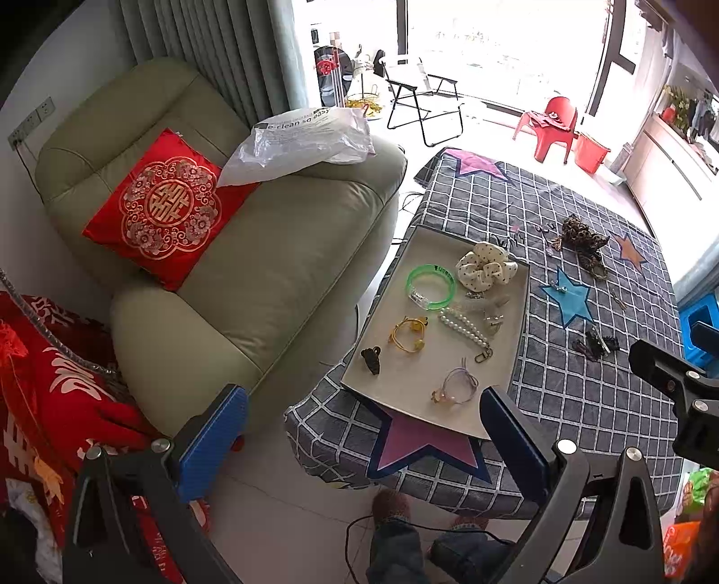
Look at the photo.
**I'm trying to figure out how much farther back the surface at x=170, y=269 is than the surface at x=507, y=427. Any idea?
Options: 51 centimeters | 74 centimeters**
51 centimeters

**Distance, the surface at x=255, y=101 to the surface at x=410, y=171?
Options: 98 centimeters | 326 centimeters | 178 centimeters | 596 centimeters**
98 centimeters

**Could you check which is nearer to the camera, the surface at x=410, y=171 or the surface at x=283, y=177?
Options: the surface at x=283, y=177 | the surface at x=410, y=171**
the surface at x=283, y=177

**Tell me: the surface at x=161, y=454 or the surface at x=151, y=236, which is nearer the camera?
Options: the surface at x=161, y=454 | the surface at x=151, y=236**
the surface at x=161, y=454

**please estimate depth for the surface at x=255, y=101
Options: 364 centimeters | 79 centimeters | 169 centimeters | 37 centimeters**
79 centimeters

